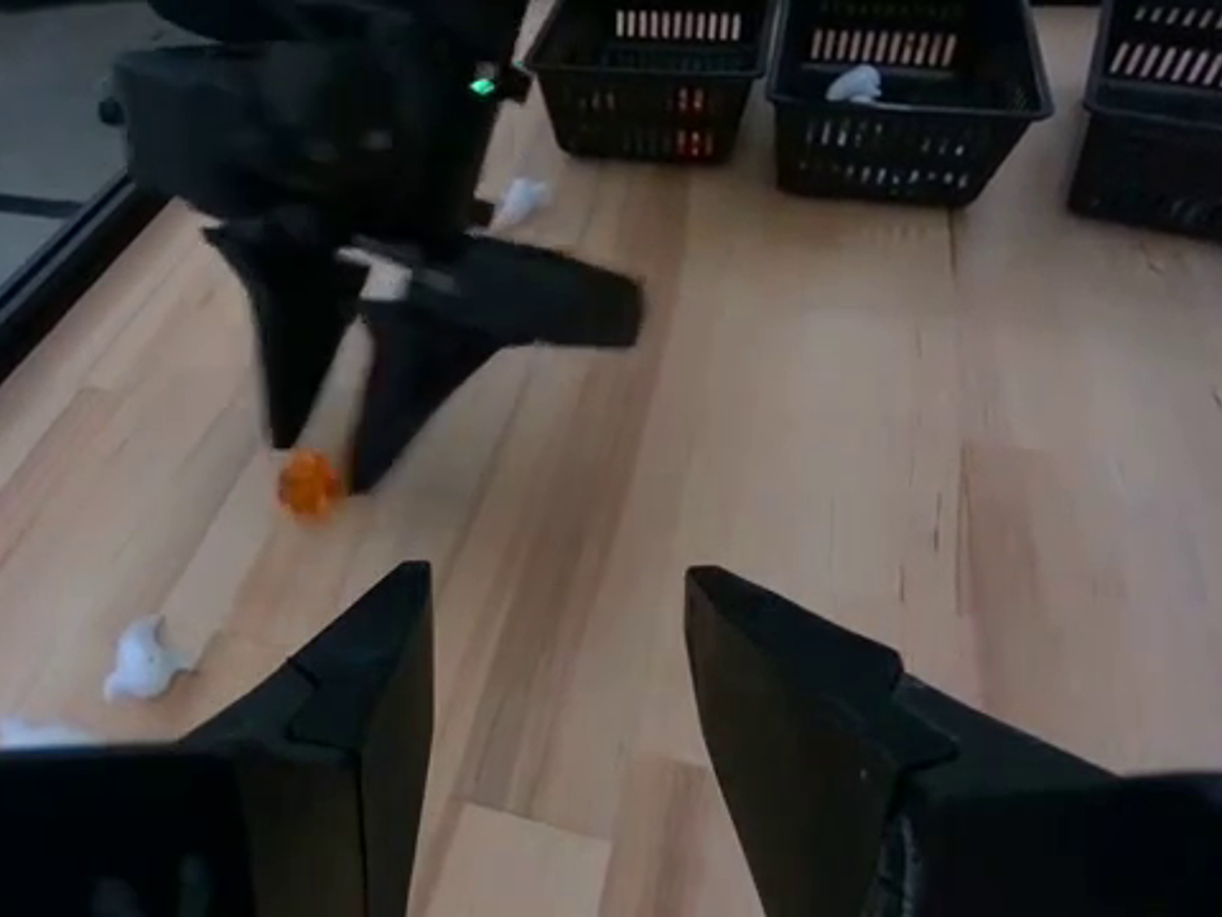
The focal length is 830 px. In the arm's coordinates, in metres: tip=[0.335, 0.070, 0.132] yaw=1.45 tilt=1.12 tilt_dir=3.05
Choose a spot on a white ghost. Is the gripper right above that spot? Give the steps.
White ghost: at (148, 663)
Where the gripper would land: (603, 915)
Offset right in the image ≈ -0.136 m
Offset up in the image ≈ 0.071 m
Image right, in the arm's axes = (cos(yaw), sin(yaw)) = (cos(1.45), sin(1.45)) = (0.121, 0.993)
Image up, in the arm's axes = (-sin(yaw), cos(yaw)) = (-0.993, 0.121)
Move = offset right × image right + offset up × image up = -0.136 × (0.121, 0.993) + 0.071 × (-0.993, 0.121) = (-0.087, -0.126) m
New position = tip + move = (0.335, 0.070) + (-0.087, -0.126) = (0.248, -0.056) m
Length of the move = √((-0.087)² + (-0.126)²) = 0.153 m
Lined up (within 0.02 m)? 0.153 ≥ 0.02, so no
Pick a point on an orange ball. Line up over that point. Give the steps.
Orange ball: at (306, 485)
Where the gripper would land: (603, 915)
Offset right in the image ≈ -0.095 m
Offset up in the image ≈ 0.137 m
Image right, in the arm's axes = (cos(yaw), sin(yaw)) = (cos(1.45), sin(1.45)) = (0.121, 0.993)
Image up, in the arm's axes = (-sin(yaw), cos(yaw)) = (-0.993, 0.121)
Move = offset right × image right + offset up × image up = -0.095 × (0.121, 0.993) + 0.137 × (-0.993, 0.121) = (-0.148, -0.078) m
New position = tip + move = (0.335, 0.070) + (-0.148, -0.078) = (0.187, -0.008) m
Length of the move = √((-0.148)² + (-0.078)²) = 0.167 m
Lined up before the move (within 0.02 m)? 0.167 ≥ 0.02, so no
